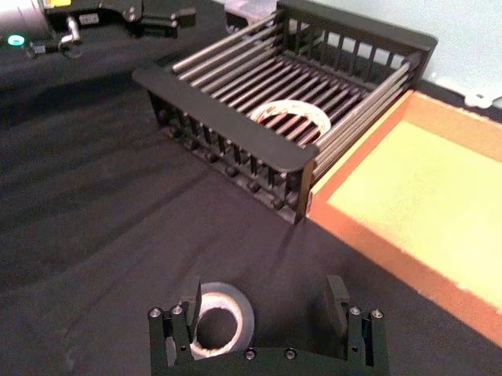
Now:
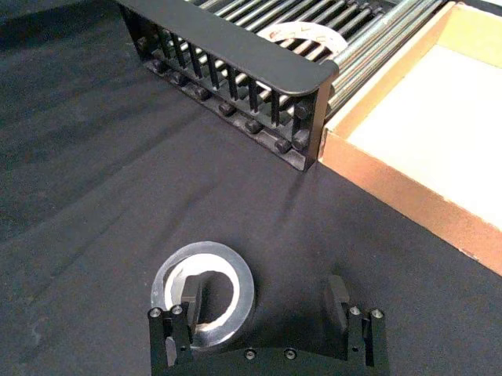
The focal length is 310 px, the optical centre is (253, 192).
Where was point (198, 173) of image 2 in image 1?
[207, 224]
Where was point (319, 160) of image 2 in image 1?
[307, 215]
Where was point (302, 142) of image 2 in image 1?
[292, 202]
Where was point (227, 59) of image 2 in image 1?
[232, 139]
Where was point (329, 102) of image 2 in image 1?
[314, 171]
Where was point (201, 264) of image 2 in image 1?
[209, 302]
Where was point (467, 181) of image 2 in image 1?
[425, 234]
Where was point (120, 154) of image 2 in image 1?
[141, 207]
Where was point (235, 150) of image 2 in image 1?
[238, 205]
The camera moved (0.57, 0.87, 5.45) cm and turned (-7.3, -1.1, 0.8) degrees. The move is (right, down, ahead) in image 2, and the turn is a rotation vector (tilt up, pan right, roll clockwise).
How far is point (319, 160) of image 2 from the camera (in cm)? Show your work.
Same point in image 1: (307, 215)
Lens distortion: small
Corrected for the turn = (307, 215) rotated by (7.3, 1.1, -0.8) degrees = (313, 175)
Parallax in y = 175 − 160 = 15 px
Pixels from centre = 175 − 192 = -17 px
Depth = (focal length × move down − pixels from centre × move ahead) ÷ parallax = (310 × 0.87 − (-17) × 5.45) ÷ 15 = (269.7 − (-92.65)) ÷ 15 = 362.35 ÷ 15 = 24.2 cm
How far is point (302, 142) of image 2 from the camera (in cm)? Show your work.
Same point in image 1: (292, 202)
Lens distortion: small
Corrected for the turn = (292, 202) rotated by (7.3, 1.1, -0.8) degrees = (298, 162)
Parallax in y = 162 − 142 = 20 px
Pixels from centre = 162 − 192 = -30 px
Depth = (focal length × move down − pixels from centre × move ahead) ÷ parallax = (310 × 0.87 − (-30) × 5.45) ÷ 20 = (269.7 − (-163.5)) ÷ 20 = 433.2 ÷ 20 = 21.7 cm
